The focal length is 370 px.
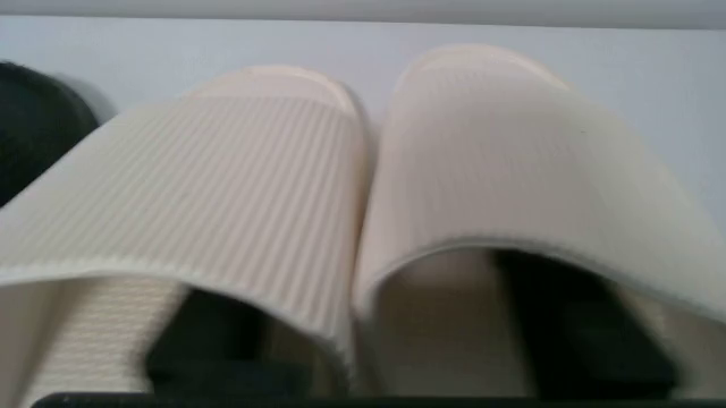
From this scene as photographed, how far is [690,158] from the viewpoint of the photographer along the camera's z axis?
211 mm

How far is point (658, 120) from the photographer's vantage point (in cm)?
21.2

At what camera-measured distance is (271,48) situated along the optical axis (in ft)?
0.771

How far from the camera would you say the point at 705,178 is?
21.0 centimetres

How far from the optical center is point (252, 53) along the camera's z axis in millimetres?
232

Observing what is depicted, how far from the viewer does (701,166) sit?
21.0 centimetres

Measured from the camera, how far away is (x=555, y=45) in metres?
0.245

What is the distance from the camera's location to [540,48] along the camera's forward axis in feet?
0.798
